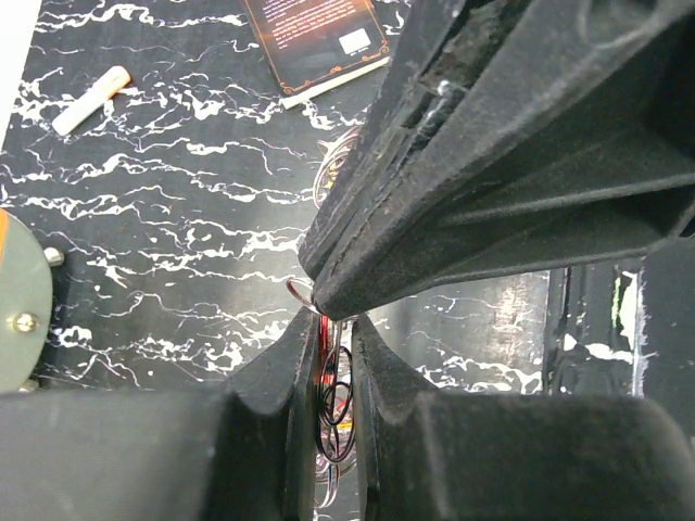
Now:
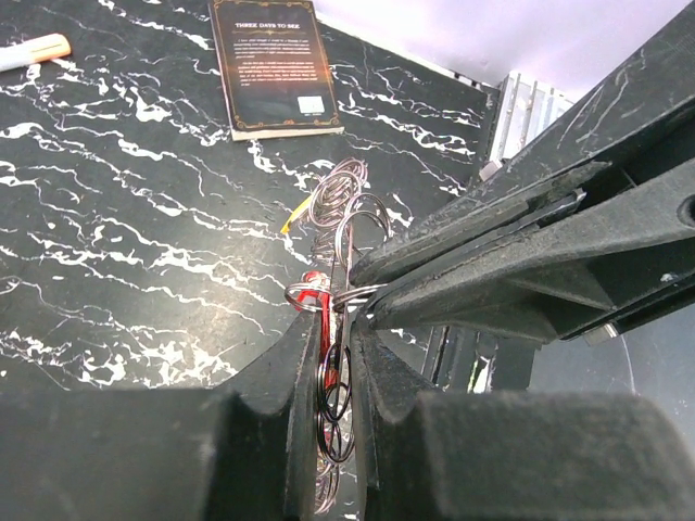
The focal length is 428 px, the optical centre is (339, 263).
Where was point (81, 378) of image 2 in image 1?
[208, 367]
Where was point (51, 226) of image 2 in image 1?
[154, 240]
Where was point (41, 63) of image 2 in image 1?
[112, 98]
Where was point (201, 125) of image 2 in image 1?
[253, 104]
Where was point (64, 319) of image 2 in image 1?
[183, 319]
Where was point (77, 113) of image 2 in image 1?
[149, 132]
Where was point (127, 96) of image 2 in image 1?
[184, 100]
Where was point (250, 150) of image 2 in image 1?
[305, 113]
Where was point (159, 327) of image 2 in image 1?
[260, 310]
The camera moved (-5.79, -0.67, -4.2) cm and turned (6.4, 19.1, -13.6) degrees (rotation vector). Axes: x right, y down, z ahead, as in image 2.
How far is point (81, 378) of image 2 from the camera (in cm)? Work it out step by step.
Match in image 1: (208, 367)
Lens distortion: small
Without the rotation = (208, 367) rotated by (-6.4, -19.1, 13.6) degrees = (-15, 384)
Parallax in x = -15 − 81 = -96 px
Pixels from centre = -15 − 339 = -354 px
Depth = (focal length × move right − pixels from centre × move ahead) / parallax = (428 × (-5.79) − (-354) × (-4.2)) / (-96) = (-2478.12 − 1486.8) / (-96) = -3964.92 / (-96) = 41.3 cm
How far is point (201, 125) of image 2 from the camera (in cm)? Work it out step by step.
Match in image 1: (253, 104)
Lens distortion: small
Without the rotation = (253, 104) rotated by (-6.4, -19.1, 13.6) degrees = (136, 107)
Parallax in x = 136 − 201 = -65 px
Pixels from centre = 136 − 339 = -203 px
Depth = (focal length × move right − pixels from centre × move ahead) / parallax = (428 × (-5.79) − (-203) × (-4.2)) / (-65) = (-2478.12 − 852.6) / (-65) = -3330.72 / (-65) = 51.2 cm
